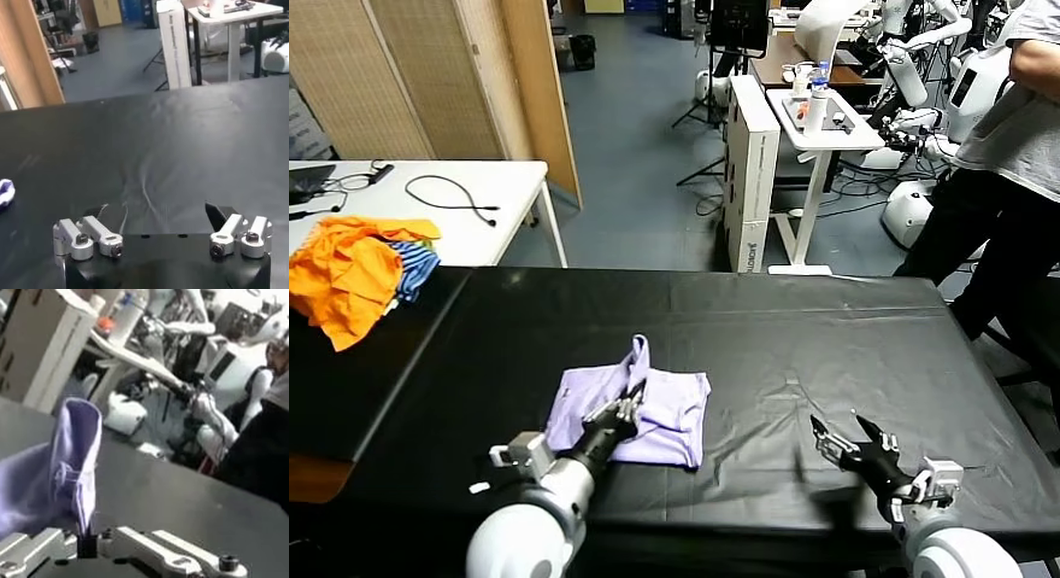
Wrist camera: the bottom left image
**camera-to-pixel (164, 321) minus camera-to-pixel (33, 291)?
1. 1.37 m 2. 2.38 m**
1. 1.37 m

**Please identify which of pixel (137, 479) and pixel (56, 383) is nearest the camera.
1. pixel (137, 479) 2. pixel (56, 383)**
1. pixel (137, 479)

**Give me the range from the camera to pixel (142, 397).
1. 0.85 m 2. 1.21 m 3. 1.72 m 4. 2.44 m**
4. 2.44 m

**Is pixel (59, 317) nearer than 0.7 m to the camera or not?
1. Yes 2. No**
2. No

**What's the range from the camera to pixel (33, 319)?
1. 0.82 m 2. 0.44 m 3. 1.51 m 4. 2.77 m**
3. 1.51 m

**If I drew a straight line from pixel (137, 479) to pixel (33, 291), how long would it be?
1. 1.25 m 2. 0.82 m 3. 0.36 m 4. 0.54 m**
1. 1.25 m

